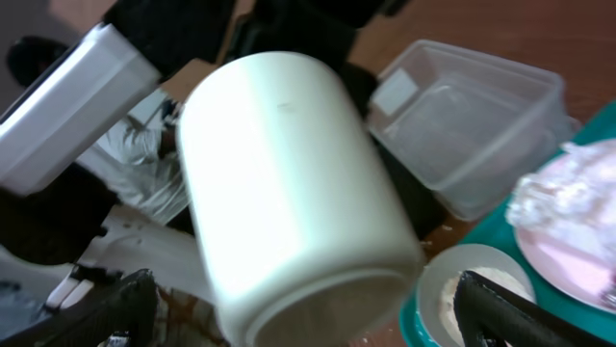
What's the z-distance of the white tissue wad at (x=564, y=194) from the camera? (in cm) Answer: 35.5 cm.
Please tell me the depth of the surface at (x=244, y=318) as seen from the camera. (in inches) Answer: 3.3 in.
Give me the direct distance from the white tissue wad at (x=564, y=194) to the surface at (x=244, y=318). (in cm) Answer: 41.5 cm.
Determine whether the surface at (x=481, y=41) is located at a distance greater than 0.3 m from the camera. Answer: Yes.
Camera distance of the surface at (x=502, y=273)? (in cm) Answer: 35.3 cm.
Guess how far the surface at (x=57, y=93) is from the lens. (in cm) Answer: 22.4 cm.
